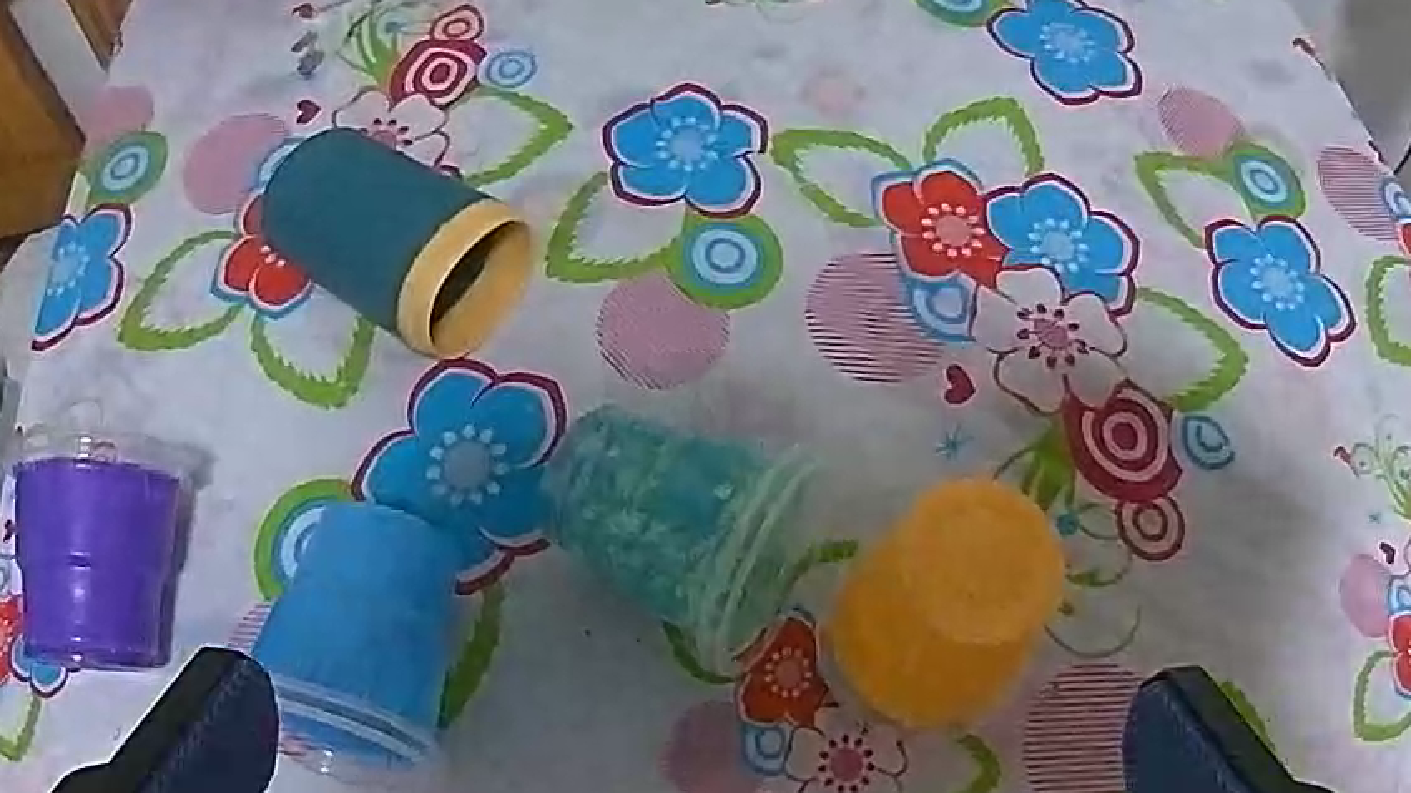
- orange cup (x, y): (946,599)
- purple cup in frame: Y
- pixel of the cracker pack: Cracker pack not found
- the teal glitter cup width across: 0.063 m
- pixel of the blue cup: (361,629)
